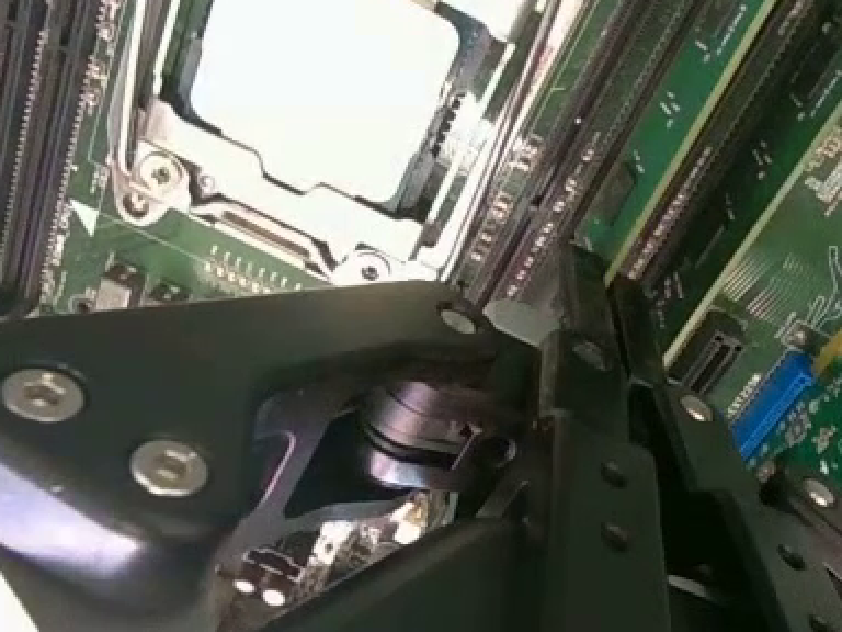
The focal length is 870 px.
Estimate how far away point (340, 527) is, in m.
0.23
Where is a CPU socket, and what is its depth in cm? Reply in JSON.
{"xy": [358, 12], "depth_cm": 15.5}
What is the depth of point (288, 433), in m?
0.10
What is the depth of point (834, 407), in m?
0.17
